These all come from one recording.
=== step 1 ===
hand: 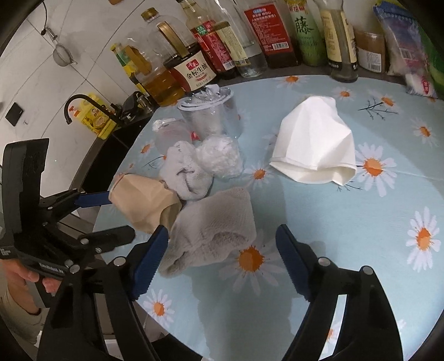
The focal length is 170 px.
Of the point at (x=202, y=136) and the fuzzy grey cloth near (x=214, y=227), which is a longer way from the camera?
point at (x=202, y=136)
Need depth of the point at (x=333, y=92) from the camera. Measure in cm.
19
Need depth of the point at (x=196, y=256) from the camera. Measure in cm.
12
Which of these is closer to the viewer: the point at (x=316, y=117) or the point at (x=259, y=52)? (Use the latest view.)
point at (x=316, y=117)
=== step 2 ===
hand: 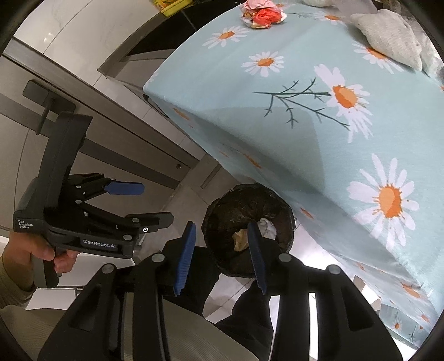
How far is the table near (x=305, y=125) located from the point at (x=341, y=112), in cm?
3
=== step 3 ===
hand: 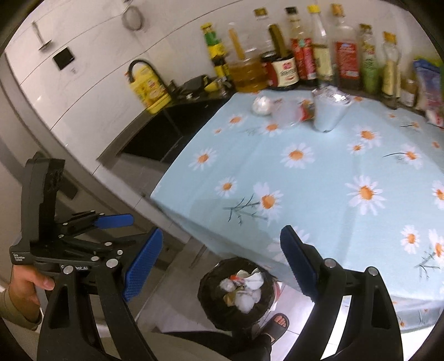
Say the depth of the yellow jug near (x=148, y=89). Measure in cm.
66
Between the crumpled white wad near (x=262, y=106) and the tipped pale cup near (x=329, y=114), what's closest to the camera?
tipped pale cup
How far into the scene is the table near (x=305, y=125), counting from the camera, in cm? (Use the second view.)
9
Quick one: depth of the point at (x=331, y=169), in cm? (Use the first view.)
13
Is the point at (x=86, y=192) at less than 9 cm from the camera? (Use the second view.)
No.
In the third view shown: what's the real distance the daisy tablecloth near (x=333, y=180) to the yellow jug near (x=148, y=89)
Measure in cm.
80
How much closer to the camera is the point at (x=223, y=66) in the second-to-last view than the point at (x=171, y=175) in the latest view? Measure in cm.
22
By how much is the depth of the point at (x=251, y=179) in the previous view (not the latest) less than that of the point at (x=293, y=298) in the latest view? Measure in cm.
32
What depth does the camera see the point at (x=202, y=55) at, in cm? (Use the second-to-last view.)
16
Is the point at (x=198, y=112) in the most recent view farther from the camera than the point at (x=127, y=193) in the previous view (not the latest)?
Yes.
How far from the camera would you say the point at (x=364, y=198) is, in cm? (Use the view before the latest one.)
7
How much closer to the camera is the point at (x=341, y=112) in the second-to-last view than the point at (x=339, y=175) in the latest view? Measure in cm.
13
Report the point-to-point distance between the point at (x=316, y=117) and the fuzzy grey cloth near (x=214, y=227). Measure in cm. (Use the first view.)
13
